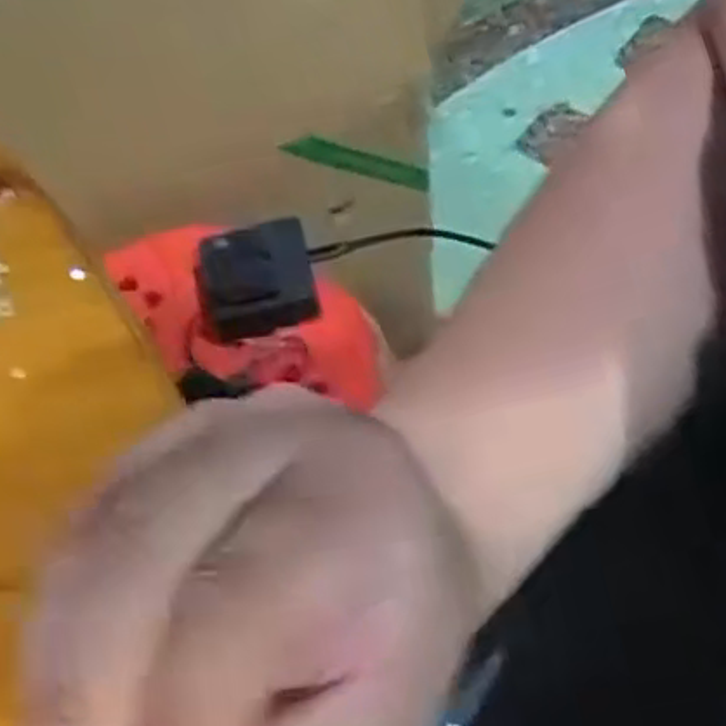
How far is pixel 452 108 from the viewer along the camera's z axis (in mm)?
1434

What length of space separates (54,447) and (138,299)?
0.366 m

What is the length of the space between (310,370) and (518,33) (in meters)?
0.962

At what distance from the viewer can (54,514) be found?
1.303ft

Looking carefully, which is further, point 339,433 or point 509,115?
point 509,115

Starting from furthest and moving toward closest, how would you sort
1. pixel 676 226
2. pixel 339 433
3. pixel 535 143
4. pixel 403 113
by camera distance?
pixel 535 143, pixel 403 113, pixel 676 226, pixel 339 433

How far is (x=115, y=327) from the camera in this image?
1.423 feet

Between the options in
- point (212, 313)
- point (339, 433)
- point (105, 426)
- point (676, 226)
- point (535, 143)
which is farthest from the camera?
point (535, 143)

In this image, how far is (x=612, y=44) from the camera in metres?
1.502

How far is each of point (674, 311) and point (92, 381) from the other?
0.224 metres

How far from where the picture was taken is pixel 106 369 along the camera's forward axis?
42.2cm

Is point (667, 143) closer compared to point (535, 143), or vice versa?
point (667, 143)

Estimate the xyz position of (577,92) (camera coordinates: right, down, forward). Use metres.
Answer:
(0.293, -0.369, 1.456)

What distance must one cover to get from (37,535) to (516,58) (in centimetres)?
126.1

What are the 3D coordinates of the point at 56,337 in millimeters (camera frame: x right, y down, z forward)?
(-126, -10, 430)

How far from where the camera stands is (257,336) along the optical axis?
741 millimetres

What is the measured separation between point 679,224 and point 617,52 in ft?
4.054

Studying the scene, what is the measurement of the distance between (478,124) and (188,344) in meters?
0.772

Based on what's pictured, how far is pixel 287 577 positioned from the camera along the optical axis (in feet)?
0.631

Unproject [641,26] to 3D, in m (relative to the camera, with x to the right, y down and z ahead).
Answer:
(0.396, -0.478, 1.518)

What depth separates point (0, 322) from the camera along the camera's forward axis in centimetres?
43.5

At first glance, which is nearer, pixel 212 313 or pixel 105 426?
pixel 105 426

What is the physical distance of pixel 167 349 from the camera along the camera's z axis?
0.763m
